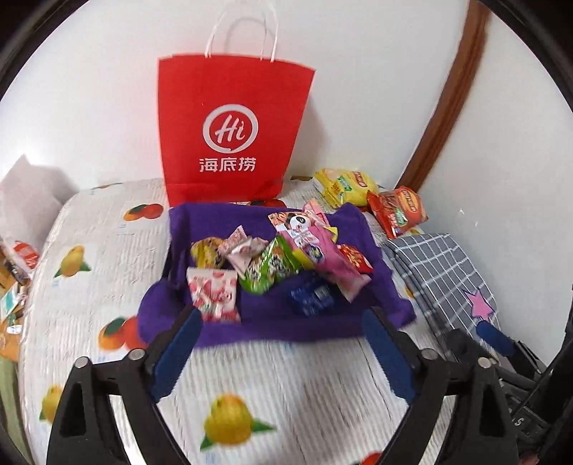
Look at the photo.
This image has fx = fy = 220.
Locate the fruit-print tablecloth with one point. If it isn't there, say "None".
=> (287,376)
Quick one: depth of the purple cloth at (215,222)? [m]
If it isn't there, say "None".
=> Approx. 0.343 m
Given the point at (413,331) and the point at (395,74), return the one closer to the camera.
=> The point at (413,331)
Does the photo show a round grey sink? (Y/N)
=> N
